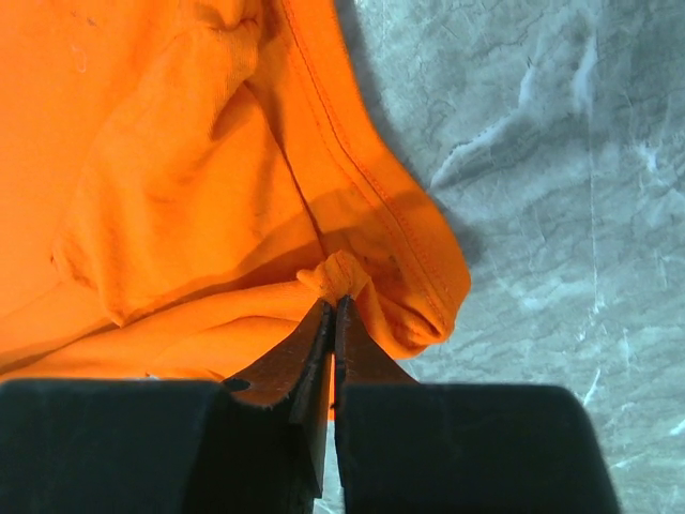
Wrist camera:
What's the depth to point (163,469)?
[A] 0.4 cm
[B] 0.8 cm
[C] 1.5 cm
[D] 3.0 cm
[D] 3.0 cm
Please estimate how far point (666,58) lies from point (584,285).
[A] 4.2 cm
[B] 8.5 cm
[B] 8.5 cm
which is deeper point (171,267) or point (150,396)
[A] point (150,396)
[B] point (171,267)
[B] point (171,267)
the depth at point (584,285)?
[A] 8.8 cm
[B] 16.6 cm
[B] 16.6 cm
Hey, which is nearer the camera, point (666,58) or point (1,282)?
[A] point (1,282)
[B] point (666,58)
[B] point (666,58)
